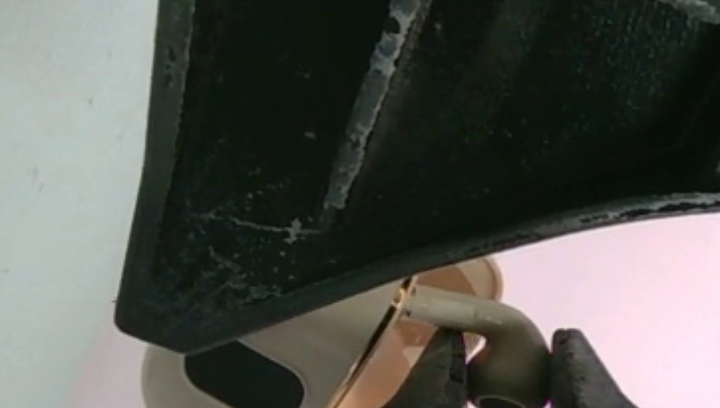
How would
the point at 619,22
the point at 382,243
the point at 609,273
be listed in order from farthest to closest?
the point at 609,273 → the point at 382,243 → the point at 619,22

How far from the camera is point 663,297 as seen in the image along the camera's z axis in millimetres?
731

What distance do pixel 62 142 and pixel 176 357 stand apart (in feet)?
1.289

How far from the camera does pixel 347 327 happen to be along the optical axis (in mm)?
129

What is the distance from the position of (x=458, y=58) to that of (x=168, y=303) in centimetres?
5.5

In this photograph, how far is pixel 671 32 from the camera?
0.088 meters

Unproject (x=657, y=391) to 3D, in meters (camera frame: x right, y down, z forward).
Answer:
(0.264, 0.166, 0.725)

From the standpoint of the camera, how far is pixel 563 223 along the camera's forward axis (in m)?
0.100

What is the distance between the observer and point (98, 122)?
0.540 metres

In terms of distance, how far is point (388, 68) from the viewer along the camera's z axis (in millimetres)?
94

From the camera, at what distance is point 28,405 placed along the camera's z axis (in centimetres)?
65.8

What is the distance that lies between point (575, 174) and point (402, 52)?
25 mm

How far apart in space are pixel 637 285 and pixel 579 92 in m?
0.683

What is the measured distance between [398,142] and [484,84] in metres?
0.013

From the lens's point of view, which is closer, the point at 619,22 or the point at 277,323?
the point at 619,22

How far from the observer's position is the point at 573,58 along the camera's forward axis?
0.093 m

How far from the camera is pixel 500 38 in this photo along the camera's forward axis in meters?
0.095

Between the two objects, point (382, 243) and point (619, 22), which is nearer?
point (619, 22)

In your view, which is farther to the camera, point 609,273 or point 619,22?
point 609,273

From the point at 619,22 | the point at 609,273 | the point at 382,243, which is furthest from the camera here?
the point at 609,273

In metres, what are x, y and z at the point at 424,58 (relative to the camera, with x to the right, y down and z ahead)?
(0.008, -0.016, 0.099)

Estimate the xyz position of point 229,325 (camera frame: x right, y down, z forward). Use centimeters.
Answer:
(-1.7, 1.7, 12.4)

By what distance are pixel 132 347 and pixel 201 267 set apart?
659mm
